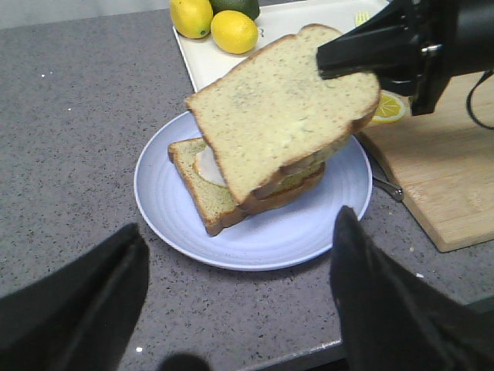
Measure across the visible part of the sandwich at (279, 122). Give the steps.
Real size ≈ 18.1 cm
Endpoints: (186, 185), (353, 73)
Apparent size = √((353 − 186)² + (185 − 73)²) = 201 px
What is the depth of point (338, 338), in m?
0.28
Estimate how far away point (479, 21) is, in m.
0.25
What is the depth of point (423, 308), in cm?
7.3
